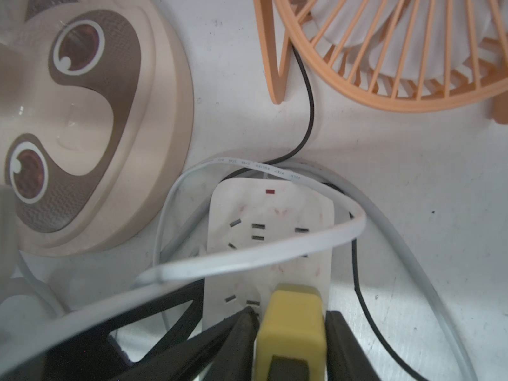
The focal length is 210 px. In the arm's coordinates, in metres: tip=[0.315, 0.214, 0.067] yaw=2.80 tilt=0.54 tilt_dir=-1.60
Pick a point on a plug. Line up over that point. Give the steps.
Plug: at (289, 330)
Spot straight below the gripper: (273, 317)
Error right in the image ≈ 0.008 m
Error up in the image ≈ 0.005 m, ignoring height (the point only appears below the landing spot because of the viewpoint)
Image right, in the arm's axes = (cos(yaw), sin(yaw)) = (cos(2.80), sin(2.80)) = (-0.942, 0.335)
Image up, in the arm's axes = (-sin(yaw), cos(yaw)) = (-0.335, -0.942)
Move = error right × image right + error up × image up = 0.008 × (-0.942, 0.335) + 0.005 × (-0.335, -0.942) = (-0.009, -0.002) m
New position = tip + move = (0.315, 0.214) + (-0.009, -0.002) = (0.306, 0.212) m
Distance to move = √((-0.009)² + (-0.002)²) = 0.009 m
Lined up already (within 0.02 m)? 0.009 < 0.02, so yes
